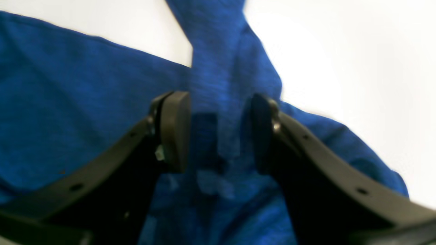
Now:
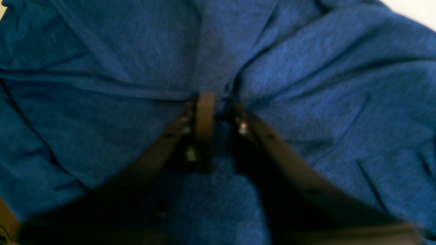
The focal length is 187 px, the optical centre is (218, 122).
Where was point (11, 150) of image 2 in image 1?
out of view
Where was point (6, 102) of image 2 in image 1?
out of view
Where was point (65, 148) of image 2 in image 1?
out of view
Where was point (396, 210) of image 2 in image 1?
out of view
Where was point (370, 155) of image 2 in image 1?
out of view
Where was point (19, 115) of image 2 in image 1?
out of view
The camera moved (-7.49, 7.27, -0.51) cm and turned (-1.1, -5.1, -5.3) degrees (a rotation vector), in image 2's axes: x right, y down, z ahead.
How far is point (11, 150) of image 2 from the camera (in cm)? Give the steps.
Same point in image 1: out of view, so can't triangulate
Estimated depth ≈ 16.1 cm
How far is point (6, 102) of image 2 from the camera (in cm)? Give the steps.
Same point in image 1: out of view, so can't triangulate
Estimated depth ≈ 16.8 cm
